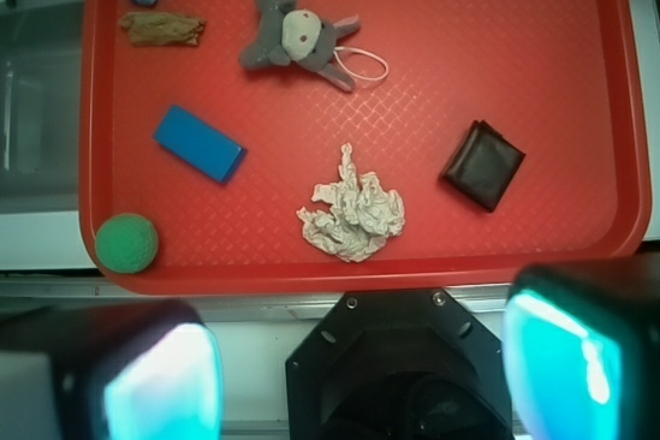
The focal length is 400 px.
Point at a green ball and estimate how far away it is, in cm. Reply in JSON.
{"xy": [126, 243], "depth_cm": 25.3}
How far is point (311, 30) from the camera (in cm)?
25.9
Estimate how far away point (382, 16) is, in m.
0.295
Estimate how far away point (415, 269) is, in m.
0.271
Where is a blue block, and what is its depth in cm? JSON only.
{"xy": [200, 142], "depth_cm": 27.9}
